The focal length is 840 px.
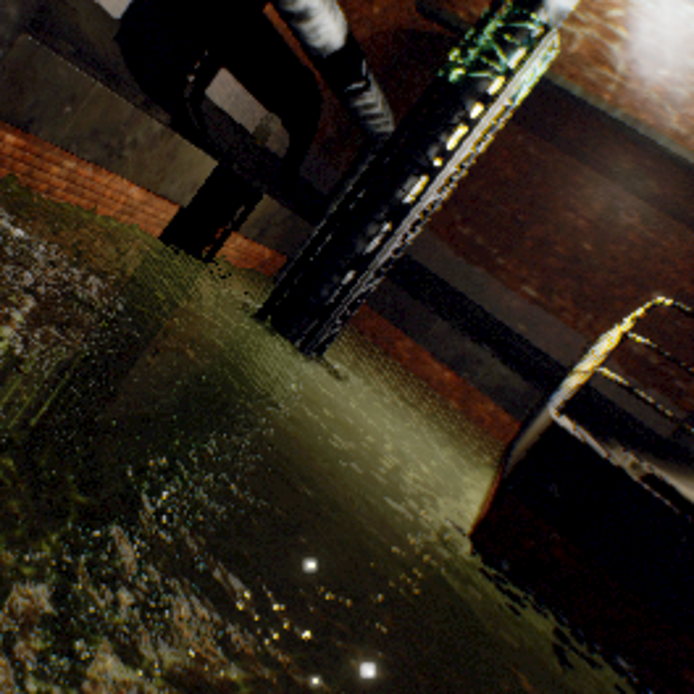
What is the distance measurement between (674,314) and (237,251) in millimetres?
10305

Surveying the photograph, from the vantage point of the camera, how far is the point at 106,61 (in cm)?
938

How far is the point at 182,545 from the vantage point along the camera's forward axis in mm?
13045

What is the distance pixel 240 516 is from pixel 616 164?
10.5 m

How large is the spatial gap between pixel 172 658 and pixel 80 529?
2.02 m

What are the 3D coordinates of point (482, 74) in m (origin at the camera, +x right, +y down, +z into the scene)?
(1.45, -3.07, 9.56)

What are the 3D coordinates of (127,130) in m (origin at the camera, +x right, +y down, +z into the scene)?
(-2.17, -2.14, 7.88)

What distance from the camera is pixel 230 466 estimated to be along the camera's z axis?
1081cm

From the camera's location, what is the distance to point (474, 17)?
14.6 m

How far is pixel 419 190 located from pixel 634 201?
10820 millimetres

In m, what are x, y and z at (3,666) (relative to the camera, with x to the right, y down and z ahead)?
(-3.36, 3.09, 8.04)

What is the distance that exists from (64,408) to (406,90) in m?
12.4

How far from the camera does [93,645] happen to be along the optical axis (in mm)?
9350

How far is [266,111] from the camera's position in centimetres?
1565

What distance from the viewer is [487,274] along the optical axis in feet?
64.4

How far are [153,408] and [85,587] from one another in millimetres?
4582

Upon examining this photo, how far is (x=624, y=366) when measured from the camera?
19051mm

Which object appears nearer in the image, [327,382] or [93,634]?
[93,634]

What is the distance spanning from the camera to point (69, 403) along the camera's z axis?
1124 cm
